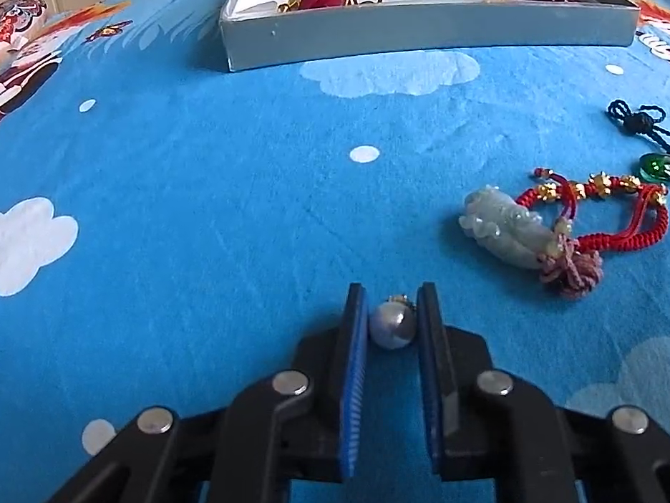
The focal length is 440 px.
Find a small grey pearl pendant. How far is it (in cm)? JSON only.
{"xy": [393, 324], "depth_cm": 11.5}
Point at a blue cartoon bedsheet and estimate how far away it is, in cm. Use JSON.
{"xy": [180, 187], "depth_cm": 17.2}
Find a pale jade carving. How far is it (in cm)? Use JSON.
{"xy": [499, 223], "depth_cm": 14.1}
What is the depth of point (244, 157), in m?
0.186
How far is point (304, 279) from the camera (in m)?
0.139
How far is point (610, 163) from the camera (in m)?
0.184
